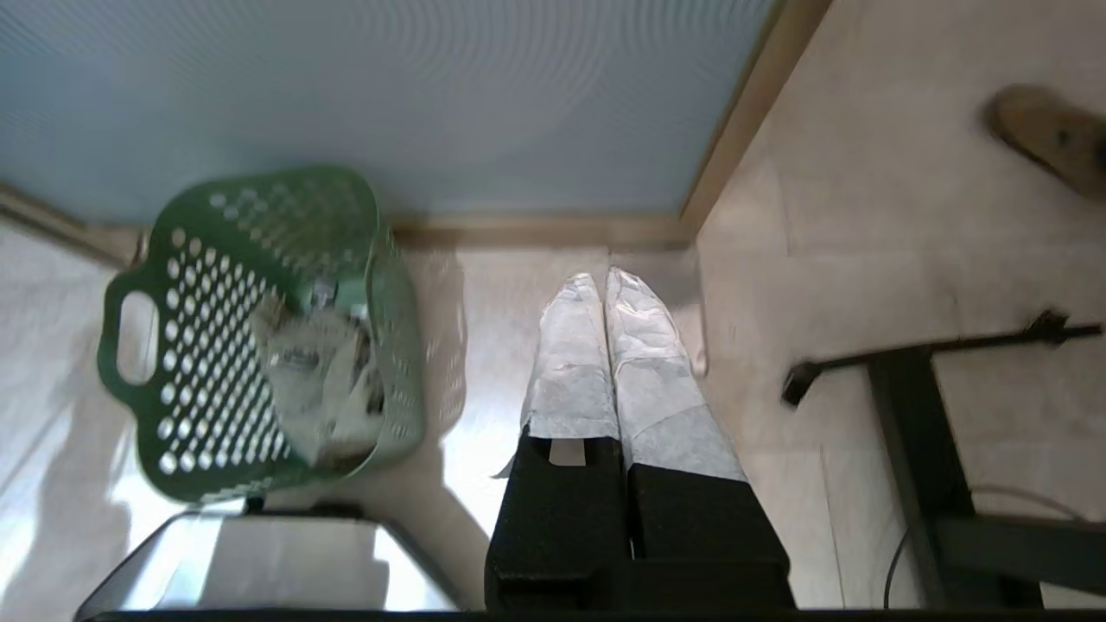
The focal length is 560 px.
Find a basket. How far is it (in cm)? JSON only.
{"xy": [266, 231], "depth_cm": 80.3}
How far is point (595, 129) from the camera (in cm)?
61.4
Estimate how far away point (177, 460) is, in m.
0.650
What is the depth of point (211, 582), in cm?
61.7
